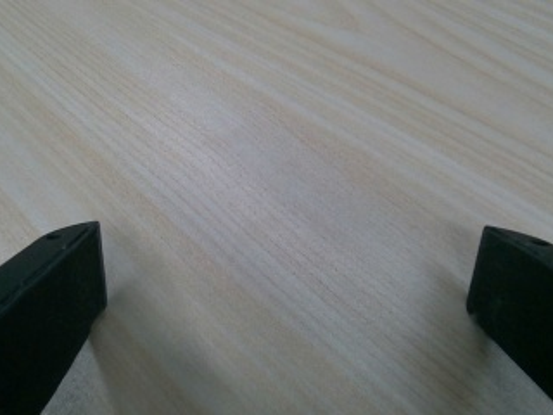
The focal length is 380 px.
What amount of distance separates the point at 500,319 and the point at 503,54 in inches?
4.30

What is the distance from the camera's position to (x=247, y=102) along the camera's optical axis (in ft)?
0.416

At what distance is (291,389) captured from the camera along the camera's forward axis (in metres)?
0.089

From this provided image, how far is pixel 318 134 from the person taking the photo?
0.123 metres

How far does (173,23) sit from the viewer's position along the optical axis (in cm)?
14.2

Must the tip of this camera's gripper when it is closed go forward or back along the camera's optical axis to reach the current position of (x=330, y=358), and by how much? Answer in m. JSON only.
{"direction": "back", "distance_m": 0.020}

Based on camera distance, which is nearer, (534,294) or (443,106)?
(534,294)

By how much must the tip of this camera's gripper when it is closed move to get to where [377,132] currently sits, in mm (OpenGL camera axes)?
(32, 31, -12)

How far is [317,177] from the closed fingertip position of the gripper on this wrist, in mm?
20

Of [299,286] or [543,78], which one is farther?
[543,78]

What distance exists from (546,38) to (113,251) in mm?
173

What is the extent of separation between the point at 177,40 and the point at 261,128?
0.052 metres

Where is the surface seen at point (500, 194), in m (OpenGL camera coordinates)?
(0.067, 0.004, -0.117)

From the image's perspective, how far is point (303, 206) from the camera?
0.111m

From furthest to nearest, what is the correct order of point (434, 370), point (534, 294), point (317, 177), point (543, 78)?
point (543, 78)
point (317, 177)
point (434, 370)
point (534, 294)

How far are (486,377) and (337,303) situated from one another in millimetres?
38

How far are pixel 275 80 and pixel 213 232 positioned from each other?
61 millimetres

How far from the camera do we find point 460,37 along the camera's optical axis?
0.148 m

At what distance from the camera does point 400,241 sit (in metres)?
0.108

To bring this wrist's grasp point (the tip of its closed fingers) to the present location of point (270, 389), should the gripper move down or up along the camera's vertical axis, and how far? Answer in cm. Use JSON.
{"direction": "down", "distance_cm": 3.6}

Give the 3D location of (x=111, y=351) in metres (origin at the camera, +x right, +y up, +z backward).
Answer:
(-0.041, -0.035, -0.089)

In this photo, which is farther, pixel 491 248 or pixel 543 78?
pixel 543 78

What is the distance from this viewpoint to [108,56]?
0.132m

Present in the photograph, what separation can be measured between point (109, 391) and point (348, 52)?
0.433 ft

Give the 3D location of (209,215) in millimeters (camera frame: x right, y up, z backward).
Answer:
(-19, -2, -107)

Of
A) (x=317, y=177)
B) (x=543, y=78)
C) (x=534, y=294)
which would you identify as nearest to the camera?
(x=534, y=294)

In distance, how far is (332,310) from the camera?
98mm
